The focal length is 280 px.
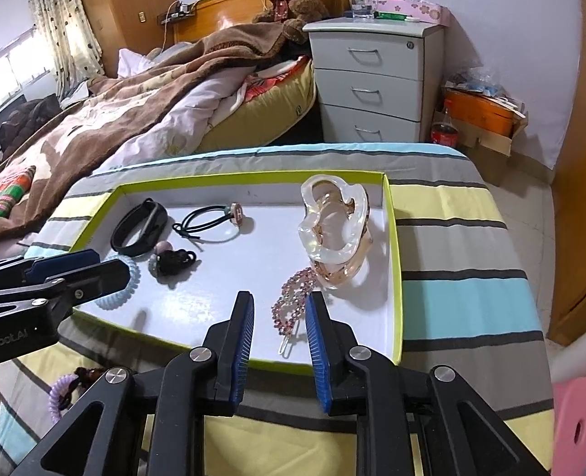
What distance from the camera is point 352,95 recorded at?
0.84 meters

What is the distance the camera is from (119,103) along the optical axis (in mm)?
938

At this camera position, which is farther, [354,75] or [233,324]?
[354,75]

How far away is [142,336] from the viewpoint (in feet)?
0.49

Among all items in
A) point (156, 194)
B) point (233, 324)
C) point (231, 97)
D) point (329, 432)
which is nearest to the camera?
point (233, 324)

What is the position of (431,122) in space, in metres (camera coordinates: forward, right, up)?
(0.877, 0.514, 0.417)

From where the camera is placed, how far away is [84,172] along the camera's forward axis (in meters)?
0.50

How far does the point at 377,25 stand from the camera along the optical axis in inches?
24.52

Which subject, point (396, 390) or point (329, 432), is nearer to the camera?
point (396, 390)

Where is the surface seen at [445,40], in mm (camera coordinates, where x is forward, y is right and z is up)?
(796, 631, 786)

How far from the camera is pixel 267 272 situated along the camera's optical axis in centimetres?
20.1

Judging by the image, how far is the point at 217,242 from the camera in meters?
0.23

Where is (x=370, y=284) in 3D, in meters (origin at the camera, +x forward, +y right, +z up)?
(0.183, 0.052, -0.031)

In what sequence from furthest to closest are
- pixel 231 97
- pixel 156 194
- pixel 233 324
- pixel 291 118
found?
1. pixel 291 118
2. pixel 231 97
3. pixel 156 194
4. pixel 233 324

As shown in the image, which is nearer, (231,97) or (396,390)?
(396,390)

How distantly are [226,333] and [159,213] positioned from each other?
0.628ft

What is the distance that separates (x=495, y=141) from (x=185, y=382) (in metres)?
1.11

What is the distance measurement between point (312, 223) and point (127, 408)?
14.6 cm

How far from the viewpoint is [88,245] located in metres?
0.23

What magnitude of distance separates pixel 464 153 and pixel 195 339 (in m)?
1.10

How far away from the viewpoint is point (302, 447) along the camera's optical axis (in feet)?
0.40

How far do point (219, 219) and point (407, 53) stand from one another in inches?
29.64

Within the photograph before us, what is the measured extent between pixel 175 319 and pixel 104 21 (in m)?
2.44
